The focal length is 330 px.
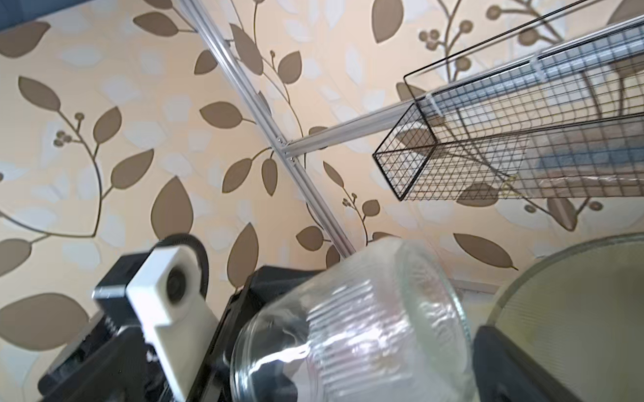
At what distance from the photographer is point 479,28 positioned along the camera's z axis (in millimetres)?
462

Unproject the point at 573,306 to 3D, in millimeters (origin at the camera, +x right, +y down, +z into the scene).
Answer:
(262, 100, 375)

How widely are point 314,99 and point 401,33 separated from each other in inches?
10.96

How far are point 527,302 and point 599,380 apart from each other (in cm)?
11.4

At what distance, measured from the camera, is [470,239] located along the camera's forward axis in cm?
72.9

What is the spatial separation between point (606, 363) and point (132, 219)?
82.3 centimetres

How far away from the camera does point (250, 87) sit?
898 mm

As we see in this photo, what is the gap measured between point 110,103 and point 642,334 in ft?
3.09

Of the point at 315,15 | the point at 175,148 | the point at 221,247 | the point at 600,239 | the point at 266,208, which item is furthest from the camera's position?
the point at 266,208

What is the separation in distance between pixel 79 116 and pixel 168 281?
67.6 cm

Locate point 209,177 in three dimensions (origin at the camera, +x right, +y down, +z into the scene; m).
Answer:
(-0.295, -0.060, 0.848)

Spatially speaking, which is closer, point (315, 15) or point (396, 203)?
point (315, 15)

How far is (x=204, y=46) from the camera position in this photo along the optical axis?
847mm

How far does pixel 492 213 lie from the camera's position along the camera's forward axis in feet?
2.14

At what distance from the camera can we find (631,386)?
0.39m

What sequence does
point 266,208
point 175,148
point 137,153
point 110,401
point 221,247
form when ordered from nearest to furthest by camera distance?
point 110,401 → point 137,153 → point 175,148 → point 221,247 → point 266,208

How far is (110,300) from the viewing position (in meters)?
0.20

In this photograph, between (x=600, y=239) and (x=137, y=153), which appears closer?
(x=600, y=239)

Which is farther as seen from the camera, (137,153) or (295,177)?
(295,177)

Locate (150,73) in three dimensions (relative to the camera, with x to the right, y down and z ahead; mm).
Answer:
(-425, -296, 766)

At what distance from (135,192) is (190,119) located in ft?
0.70

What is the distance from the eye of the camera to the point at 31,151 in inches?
24.89

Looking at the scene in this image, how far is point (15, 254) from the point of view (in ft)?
2.04
